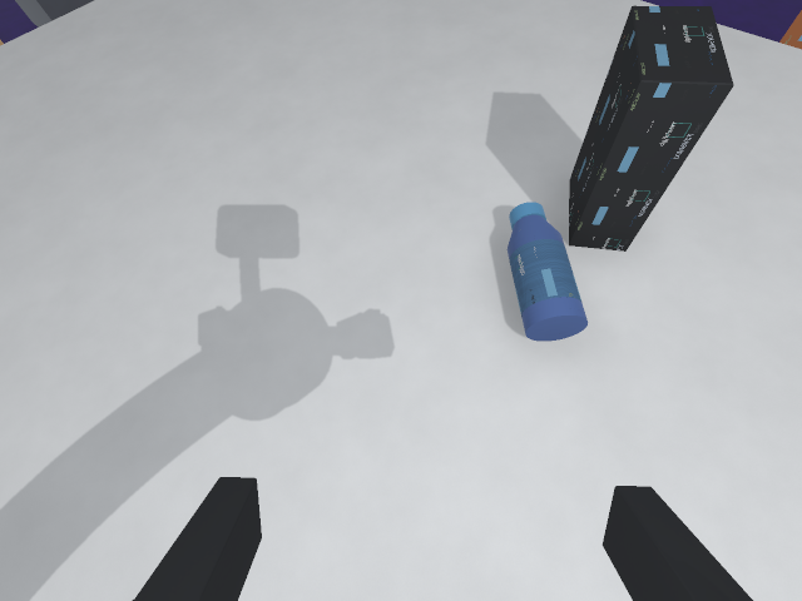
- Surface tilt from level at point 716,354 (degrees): 0
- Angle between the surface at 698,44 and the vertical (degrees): 90
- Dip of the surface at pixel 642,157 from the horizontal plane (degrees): 90
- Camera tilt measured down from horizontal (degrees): 60
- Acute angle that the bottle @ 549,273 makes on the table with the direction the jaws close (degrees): 86
